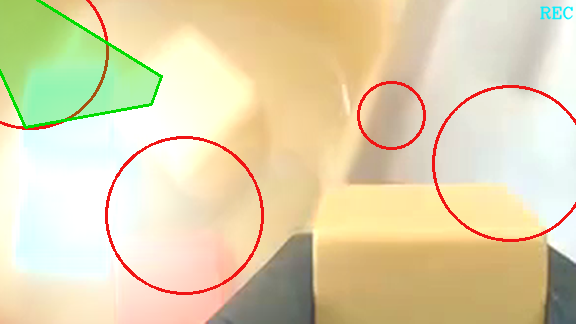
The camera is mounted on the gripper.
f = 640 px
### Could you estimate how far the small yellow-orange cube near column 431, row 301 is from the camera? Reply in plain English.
Looks like 0.081m.

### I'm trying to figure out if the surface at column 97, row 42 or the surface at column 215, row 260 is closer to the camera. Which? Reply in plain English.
The surface at column 215, row 260, it seems.

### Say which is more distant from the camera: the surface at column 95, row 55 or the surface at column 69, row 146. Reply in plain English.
I think the surface at column 95, row 55.

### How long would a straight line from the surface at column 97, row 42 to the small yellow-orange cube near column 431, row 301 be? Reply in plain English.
The distance is about 0.198m.

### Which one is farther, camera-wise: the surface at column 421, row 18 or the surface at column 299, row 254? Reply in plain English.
The farther one is the surface at column 421, row 18.

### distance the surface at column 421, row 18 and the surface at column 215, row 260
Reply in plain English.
That's roughly 0.122m.

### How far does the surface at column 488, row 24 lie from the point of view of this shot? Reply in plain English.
About 0.235m.

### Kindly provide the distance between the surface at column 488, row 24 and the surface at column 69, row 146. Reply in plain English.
About 0.153m apart.

